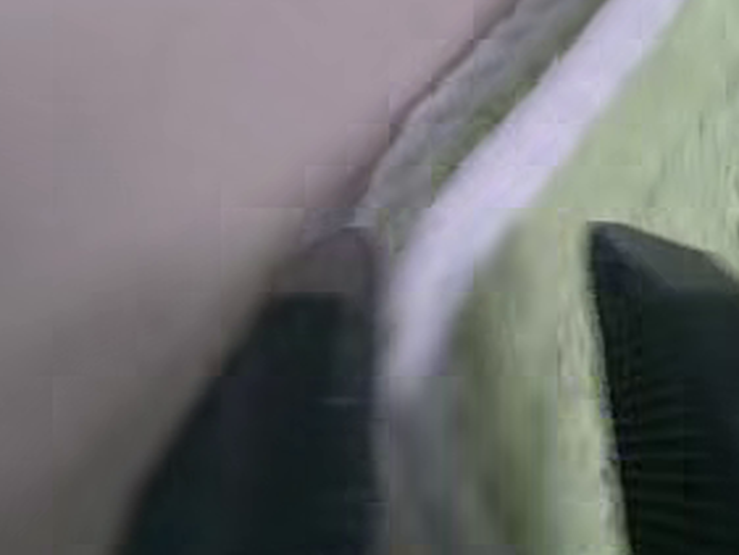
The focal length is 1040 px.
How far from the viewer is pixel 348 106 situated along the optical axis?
0.14m

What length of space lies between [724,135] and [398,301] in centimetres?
5.1

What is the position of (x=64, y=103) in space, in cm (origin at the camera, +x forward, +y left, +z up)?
(13.8, 4.1, 2.3)

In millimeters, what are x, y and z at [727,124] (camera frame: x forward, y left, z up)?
(134, -47, 20)

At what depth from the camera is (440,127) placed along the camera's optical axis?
13.6 cm

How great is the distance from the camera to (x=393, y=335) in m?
0.11

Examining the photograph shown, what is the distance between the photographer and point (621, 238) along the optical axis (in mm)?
95

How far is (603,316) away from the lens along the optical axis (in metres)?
0.09

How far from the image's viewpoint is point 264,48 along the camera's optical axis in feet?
0.47

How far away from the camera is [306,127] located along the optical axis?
0.14 metres

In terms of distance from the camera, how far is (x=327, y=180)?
0.13 metres

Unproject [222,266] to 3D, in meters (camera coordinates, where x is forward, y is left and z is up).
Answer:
(0.127, 0.018, 0.001)

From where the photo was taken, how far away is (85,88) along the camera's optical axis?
0.14 metres

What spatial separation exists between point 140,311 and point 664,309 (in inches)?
2.61
